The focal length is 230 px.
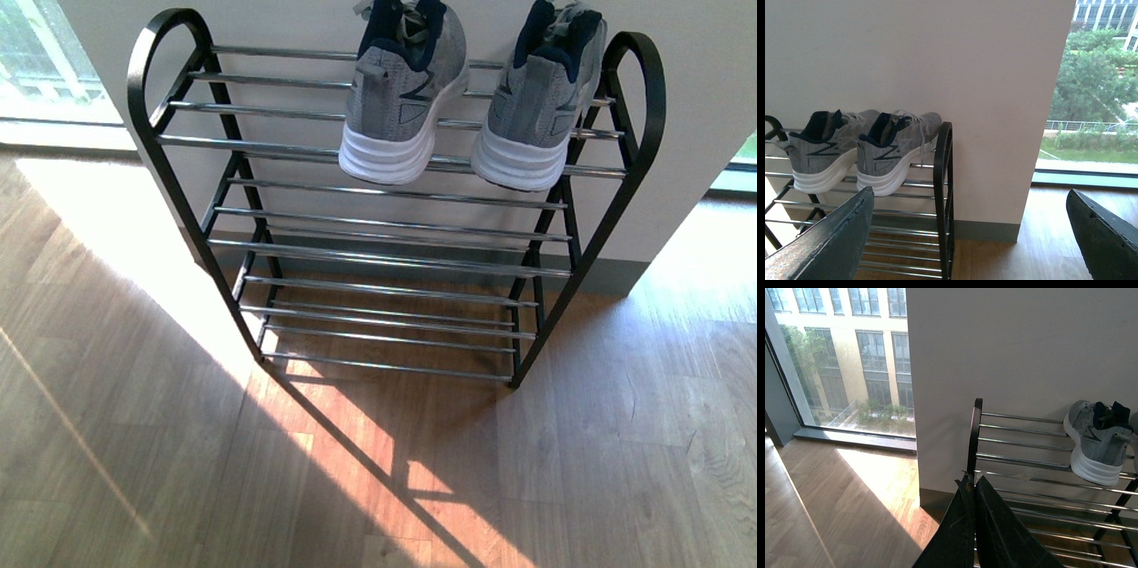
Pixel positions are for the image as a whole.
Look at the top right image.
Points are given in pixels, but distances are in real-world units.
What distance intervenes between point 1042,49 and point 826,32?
47.6 centimetres

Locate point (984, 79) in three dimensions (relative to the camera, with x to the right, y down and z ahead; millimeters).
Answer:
(75, -146, 532)

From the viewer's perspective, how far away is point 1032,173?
2.192 feet

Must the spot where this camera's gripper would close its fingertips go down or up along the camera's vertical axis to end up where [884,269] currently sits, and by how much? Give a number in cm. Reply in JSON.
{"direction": "down", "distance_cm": 43.3}

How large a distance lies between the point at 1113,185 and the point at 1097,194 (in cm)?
8.9

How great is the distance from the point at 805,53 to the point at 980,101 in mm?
431

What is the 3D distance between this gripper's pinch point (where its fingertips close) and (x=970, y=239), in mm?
892

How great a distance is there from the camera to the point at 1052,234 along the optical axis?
95.5cm

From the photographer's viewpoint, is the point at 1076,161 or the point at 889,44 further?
the point at 1076,161

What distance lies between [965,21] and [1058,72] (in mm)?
233

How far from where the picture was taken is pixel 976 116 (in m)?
0.582

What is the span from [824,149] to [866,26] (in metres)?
0.281

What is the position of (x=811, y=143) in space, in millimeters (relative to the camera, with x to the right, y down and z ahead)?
(-234, 1, 383)

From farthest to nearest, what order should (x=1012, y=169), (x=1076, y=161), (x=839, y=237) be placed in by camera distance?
(x=1076, y=161)
(x=1012, y=169)
(x=839, y=237)

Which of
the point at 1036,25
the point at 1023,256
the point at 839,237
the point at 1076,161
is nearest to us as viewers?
the point at 839,237

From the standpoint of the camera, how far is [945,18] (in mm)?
472

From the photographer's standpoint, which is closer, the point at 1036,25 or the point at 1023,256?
the point at 1036,25

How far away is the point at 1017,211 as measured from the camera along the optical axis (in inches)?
30.19

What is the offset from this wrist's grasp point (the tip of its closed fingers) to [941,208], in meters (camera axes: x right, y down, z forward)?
(-0.028, 0.111, 0.365)

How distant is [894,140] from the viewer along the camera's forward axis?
0.408 meters

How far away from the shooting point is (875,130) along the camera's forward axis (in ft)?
1.401

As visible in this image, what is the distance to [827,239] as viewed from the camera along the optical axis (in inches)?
2.67

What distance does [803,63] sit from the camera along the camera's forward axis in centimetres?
55.4

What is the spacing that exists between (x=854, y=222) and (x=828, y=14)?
1.828ft

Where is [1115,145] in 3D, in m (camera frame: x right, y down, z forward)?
(0.767, 0.016, 1.073)

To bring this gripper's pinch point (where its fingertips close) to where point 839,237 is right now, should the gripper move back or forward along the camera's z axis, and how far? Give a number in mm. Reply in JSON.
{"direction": "back", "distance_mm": 27}

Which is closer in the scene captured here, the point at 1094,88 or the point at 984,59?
the point at 984,59
